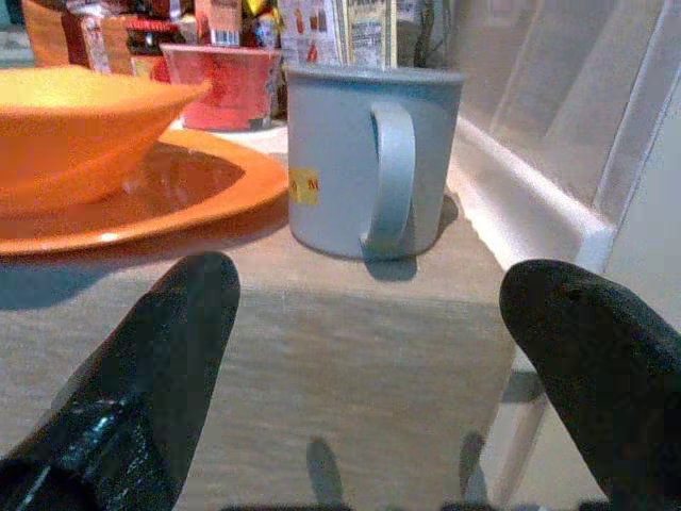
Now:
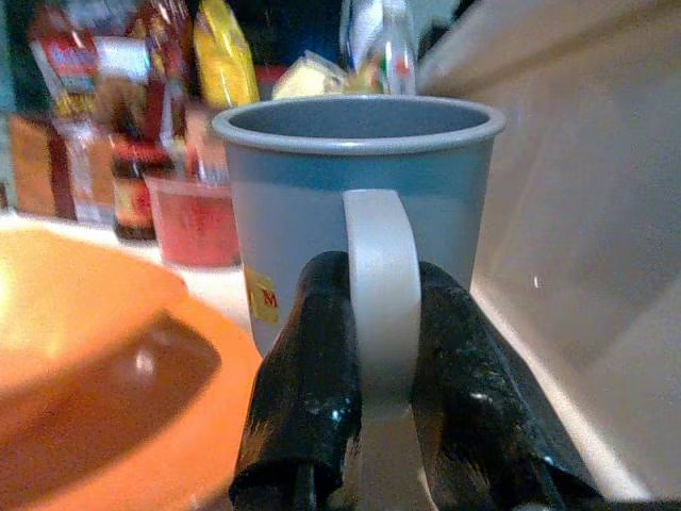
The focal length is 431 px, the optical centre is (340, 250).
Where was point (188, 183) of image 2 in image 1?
[201, 46]
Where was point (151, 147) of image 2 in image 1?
[161, 22]
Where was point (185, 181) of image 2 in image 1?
[198, 45]
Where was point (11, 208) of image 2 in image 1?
hidden
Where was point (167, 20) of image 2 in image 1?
out of view
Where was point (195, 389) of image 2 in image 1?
[224, 179]
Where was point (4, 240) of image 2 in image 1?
[50, 72]
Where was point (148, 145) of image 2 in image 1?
[159, 21]
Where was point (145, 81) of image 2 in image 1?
out of view
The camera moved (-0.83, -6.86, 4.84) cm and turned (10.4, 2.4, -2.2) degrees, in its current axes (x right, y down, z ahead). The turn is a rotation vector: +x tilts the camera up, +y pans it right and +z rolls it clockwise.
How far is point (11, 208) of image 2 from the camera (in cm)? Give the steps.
Same point in image 1: hidden, so can't triangulate
Depth by eye ~ 54.7 cm
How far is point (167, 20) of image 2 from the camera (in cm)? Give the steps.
Same point in image 1: out of view, so can't triangulate
Depth by eye ~ 48.9 cm
